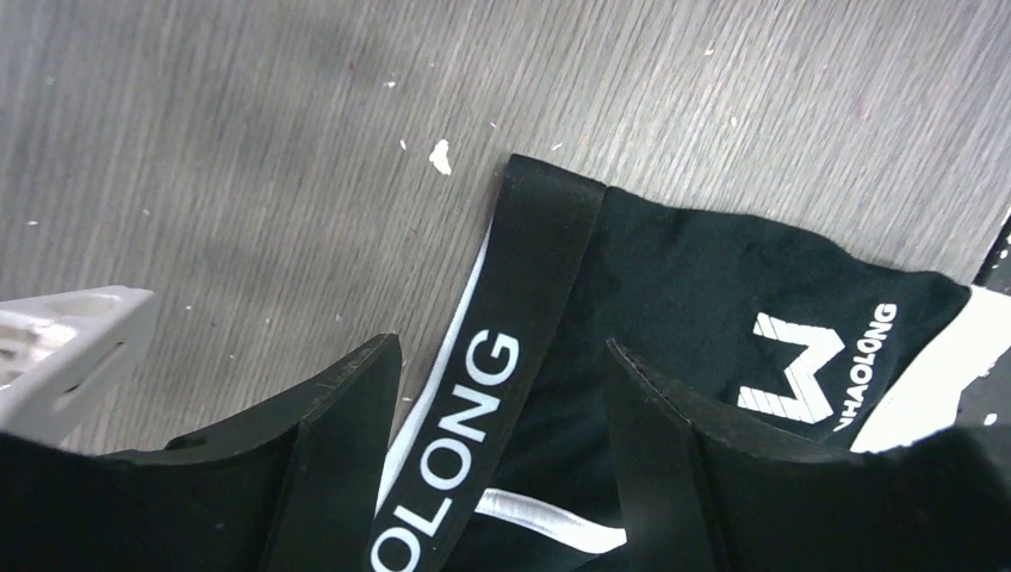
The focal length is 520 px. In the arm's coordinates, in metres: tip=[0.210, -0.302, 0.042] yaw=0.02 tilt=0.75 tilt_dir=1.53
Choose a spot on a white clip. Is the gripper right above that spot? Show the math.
White clip: at (75, 334)
Going straight down, the gripper lands at: (493, 333)
Gap right in the picture ~ -0.072 m
Gap up in the picture ~ 0.018 m
Picture right, in the arm's axes = (cos(yaw), sin(yaw)) = (cos(0.02), sin(0.02)) = (1.000, 0.020)
Picture up, in the arm's axes = (-sin(yaw), cos(yaw)) = (-0.020, 1.000)
Move = gap right * picture right + gap up * picture up = -0.072 * (1.000, 0.020) + 0.018 * (-0.020, 1.000) = (-0.072, 0.017) m
Target = tip + move = (0.210, -0.302) + (-0.072, 0.017) = (0.138, -0.285) m
Length of the move = sqrt((-0.072)**2 + 0.017**2) = 0.074 m
Lined up (within 0.02 m)? 0.074 >= 0.02, so no
